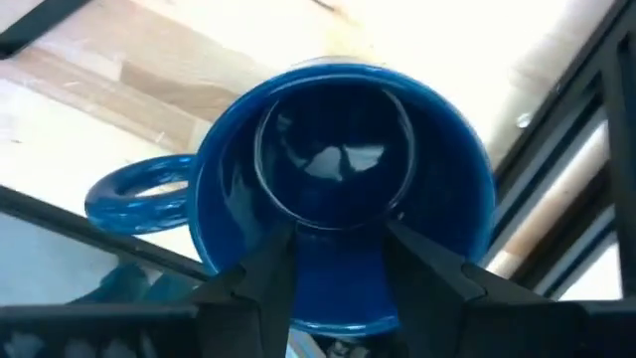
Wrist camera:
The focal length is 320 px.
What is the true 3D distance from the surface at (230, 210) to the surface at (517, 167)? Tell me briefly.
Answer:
About 153 millimeters, straight-line.
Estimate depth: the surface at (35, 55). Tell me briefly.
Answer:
The depth is 177 millimeters.
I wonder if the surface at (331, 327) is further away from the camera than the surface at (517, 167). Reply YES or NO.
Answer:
NO.
